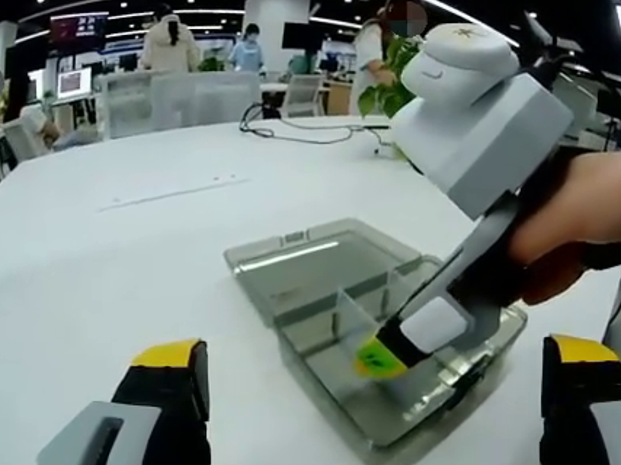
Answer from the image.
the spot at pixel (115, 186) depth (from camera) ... 52.1 cm
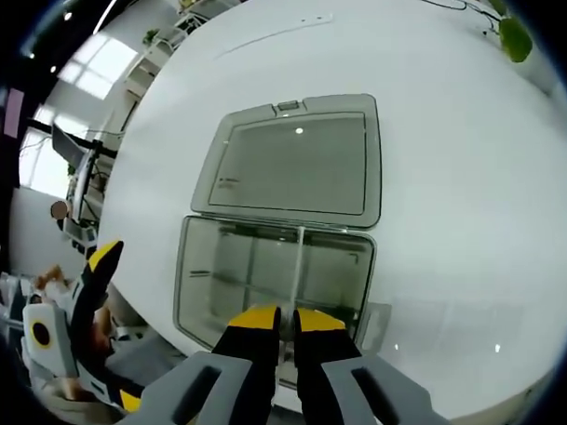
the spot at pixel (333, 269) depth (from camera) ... 14.9 cm
